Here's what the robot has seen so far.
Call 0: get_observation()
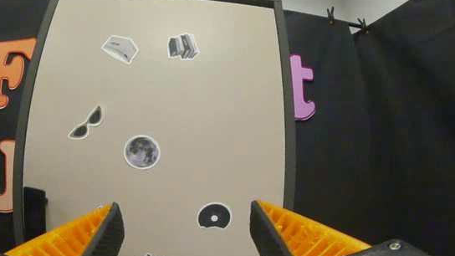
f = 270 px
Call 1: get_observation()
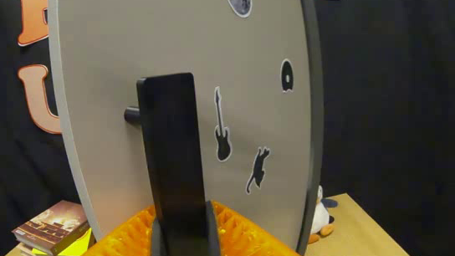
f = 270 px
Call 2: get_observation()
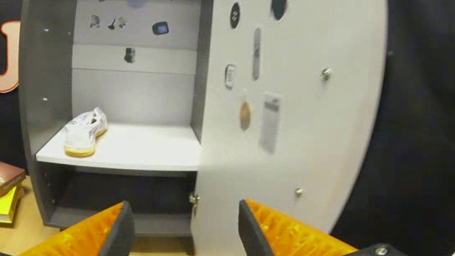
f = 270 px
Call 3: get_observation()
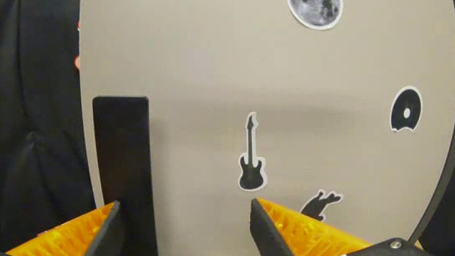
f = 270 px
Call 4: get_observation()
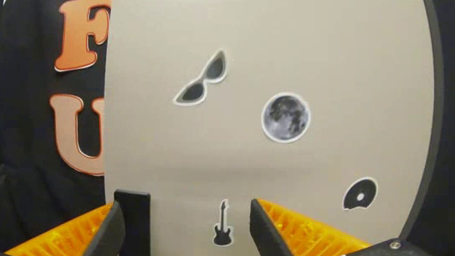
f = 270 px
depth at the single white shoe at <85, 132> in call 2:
0.452 metres
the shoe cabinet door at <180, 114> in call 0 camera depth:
0.345 metres
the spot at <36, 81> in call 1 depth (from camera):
0.742 metres
